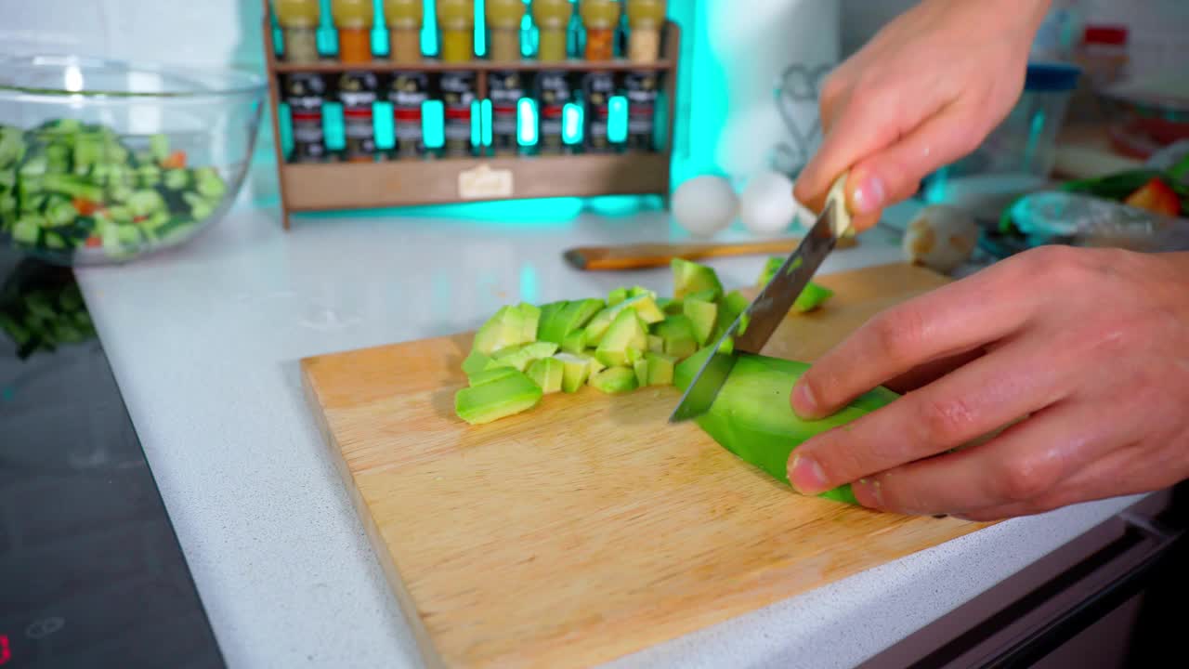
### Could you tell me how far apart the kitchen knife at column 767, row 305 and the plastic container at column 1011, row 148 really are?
44.2 cm

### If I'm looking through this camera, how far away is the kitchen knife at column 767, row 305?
60.6 cm

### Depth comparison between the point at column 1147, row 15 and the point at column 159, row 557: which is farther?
The point at column 1147, row 15

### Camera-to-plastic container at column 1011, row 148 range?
93.6 cm

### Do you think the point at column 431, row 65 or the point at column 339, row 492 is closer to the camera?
The point at column 339, row 492

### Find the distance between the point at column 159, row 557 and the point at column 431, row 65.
51.3 cm

